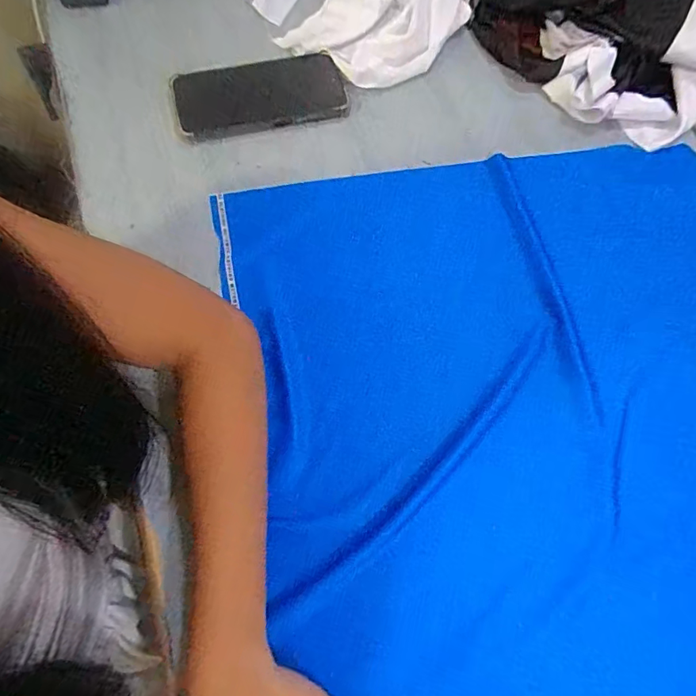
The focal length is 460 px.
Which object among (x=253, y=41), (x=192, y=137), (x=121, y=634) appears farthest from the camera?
(x=253, y=41)

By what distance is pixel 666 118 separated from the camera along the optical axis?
0.48 m

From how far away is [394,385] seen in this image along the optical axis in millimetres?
396

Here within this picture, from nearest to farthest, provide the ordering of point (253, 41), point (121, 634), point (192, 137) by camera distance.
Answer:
point (121, 634), point (192, 137), point (253, 41)

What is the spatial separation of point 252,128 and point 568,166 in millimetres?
322

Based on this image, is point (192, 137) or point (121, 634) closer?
point (121, 634)

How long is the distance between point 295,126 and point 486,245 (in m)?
0.23

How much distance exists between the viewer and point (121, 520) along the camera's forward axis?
1.411 ft

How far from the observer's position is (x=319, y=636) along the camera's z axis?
0.32m

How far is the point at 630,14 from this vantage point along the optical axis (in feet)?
1.55

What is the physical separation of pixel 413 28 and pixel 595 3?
7.46 inches

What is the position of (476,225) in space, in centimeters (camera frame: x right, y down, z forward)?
(12.0, -11.5, 42.6)

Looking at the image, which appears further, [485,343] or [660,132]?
[660,132]

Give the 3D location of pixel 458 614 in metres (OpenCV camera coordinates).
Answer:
(0.083, 0.202, 0.346)

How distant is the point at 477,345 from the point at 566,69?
326 millimetres

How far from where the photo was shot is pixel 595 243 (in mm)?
426

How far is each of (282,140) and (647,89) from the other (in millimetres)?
394

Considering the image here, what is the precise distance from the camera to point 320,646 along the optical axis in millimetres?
312

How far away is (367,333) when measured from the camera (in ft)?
1.34

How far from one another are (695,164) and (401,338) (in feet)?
1.18

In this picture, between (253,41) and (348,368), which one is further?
(253,41)

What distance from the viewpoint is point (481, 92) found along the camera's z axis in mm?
490

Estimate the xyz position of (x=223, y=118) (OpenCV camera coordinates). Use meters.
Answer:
(-0.128, -0.235, 0.468)
